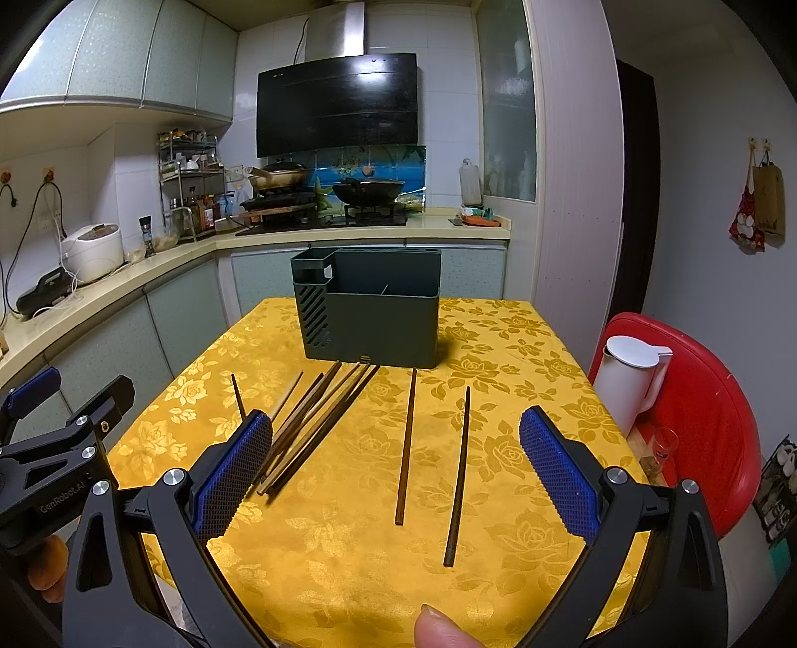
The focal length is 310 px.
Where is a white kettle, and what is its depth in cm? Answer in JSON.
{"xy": [630, 384], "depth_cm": 48.1}
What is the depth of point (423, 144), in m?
1.405
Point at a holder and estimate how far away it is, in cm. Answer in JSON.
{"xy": [371, 313], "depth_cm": 42.4}
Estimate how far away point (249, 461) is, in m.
0.086
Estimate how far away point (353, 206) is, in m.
1.286
